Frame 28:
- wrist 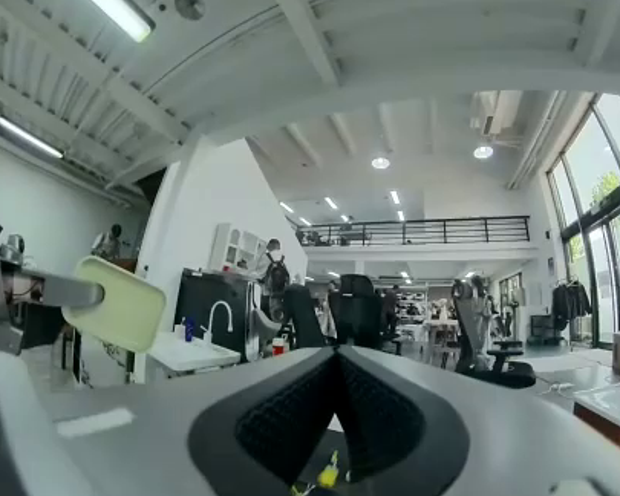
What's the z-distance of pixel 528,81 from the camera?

about 88 centimeters

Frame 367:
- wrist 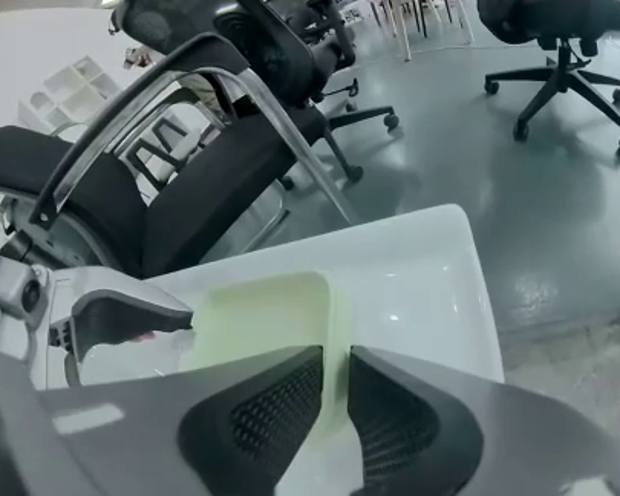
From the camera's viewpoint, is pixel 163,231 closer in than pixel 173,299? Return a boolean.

false

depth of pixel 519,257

about 43 centimeters

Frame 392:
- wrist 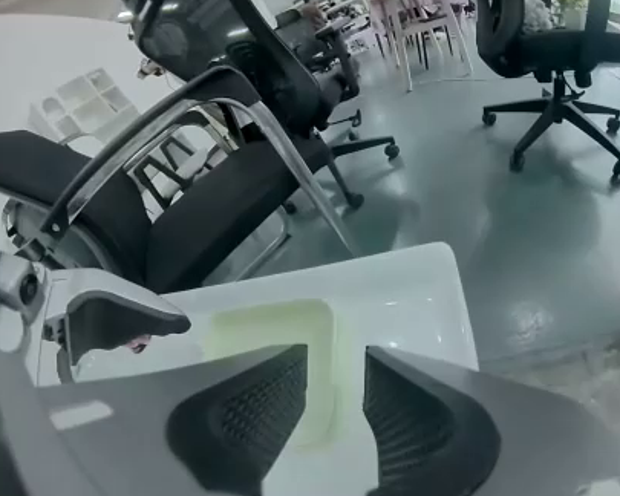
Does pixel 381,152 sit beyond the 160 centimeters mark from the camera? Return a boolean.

false

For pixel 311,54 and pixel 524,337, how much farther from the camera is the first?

about 174 centimeters

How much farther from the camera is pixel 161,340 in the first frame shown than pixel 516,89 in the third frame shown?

62 centimeters

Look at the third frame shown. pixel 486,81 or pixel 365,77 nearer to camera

pixel 486,81

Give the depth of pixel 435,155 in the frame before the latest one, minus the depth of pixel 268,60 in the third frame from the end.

-73 centimeters

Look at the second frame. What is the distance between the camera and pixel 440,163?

about 69 centimeters

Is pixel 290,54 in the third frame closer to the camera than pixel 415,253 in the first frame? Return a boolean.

true

